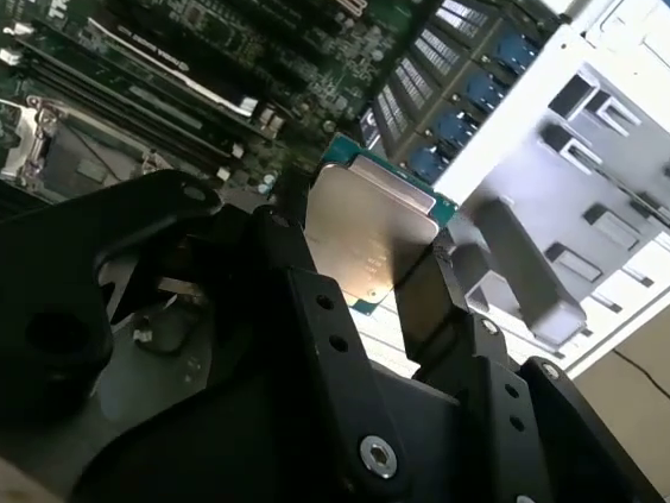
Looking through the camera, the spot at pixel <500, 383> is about 9.2 cm away.
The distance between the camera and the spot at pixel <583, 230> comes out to 41.1 cm.
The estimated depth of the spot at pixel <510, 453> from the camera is 7.5 cm.
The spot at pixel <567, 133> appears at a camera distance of 34.5 cm.
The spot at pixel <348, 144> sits 13.3 cm from the camera.
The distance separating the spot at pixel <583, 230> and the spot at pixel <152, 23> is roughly 37.8 cm.
